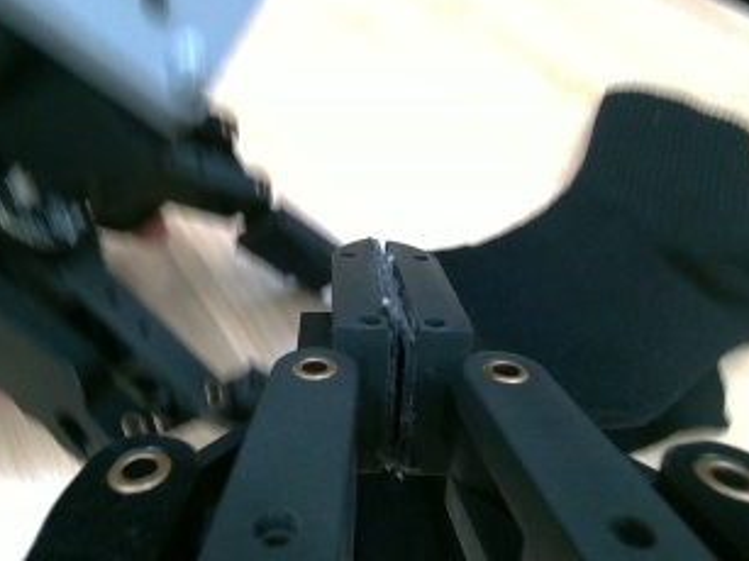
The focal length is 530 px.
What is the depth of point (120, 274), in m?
0.207
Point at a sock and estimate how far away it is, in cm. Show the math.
Pixel: (635, 296)
Opposite edges: (568, 187), (724, 355)
Size in pixels = sqrt((724 - 568)^2 + (355 - 187)^2) = 229 px
Physical size ≈ 9.3 cm
Distance = focal length * physical size / size in pixels = 530 * 9.3 / 229 = 21.5 cm
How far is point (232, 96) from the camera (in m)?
0.277
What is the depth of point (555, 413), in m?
0.061
